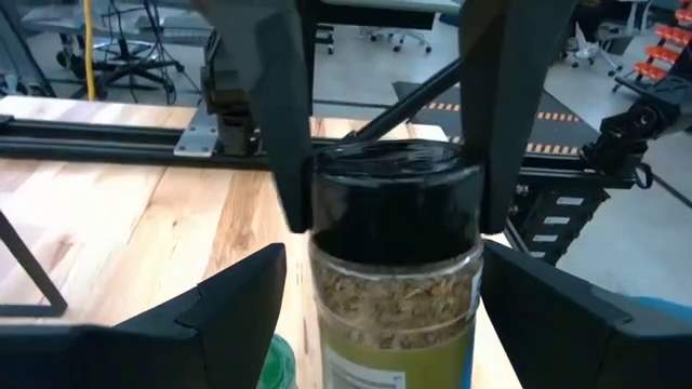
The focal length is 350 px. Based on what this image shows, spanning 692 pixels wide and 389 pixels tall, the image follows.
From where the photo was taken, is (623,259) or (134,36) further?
(134,36)

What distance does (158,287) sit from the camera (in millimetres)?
337

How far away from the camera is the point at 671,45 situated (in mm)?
3235

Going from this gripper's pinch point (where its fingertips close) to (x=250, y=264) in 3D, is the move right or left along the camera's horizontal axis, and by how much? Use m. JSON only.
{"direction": "left", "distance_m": 0.034}

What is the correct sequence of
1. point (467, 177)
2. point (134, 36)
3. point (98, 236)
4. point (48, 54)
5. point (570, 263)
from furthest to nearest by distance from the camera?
1. point (48, 54)
2. point (134, 36)
3. point (570, 263)
4. point (98, 236)
5. point (467, 177)

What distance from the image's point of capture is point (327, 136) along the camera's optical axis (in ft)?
1.960

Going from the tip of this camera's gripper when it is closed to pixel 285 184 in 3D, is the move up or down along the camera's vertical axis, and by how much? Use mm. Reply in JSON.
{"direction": "up", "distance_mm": 22}

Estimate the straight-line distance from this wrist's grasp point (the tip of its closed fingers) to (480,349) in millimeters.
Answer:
275

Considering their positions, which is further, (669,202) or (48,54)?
(48,54)

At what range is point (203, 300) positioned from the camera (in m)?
0.067

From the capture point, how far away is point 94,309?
31.1 cm

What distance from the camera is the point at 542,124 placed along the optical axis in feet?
8.621

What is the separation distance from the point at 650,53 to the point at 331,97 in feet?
10.220

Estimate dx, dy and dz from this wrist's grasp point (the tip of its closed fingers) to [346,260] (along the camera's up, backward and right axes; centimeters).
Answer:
(0.5, 3.2, -1.1)

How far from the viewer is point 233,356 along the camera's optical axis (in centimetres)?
7.1

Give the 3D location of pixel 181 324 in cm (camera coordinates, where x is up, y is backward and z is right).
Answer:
(-2.1, -5.8, -2.8)

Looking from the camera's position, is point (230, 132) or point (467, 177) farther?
point (230, 132)

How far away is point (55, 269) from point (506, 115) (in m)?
0.423

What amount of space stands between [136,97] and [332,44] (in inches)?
81.47

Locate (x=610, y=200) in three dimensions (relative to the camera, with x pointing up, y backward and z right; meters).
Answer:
(-0.015, -2.012, 1.520)

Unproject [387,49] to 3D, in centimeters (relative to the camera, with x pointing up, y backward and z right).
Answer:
(163.6, -383.7, 42.8)

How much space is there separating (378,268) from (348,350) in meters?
0.025

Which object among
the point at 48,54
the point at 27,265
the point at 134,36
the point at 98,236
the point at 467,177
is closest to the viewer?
the point at 467,177

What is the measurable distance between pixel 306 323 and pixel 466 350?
0.261 m

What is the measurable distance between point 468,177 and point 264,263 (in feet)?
0.171

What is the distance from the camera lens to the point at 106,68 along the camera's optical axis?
2.296 m

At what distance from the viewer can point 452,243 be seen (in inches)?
2.95
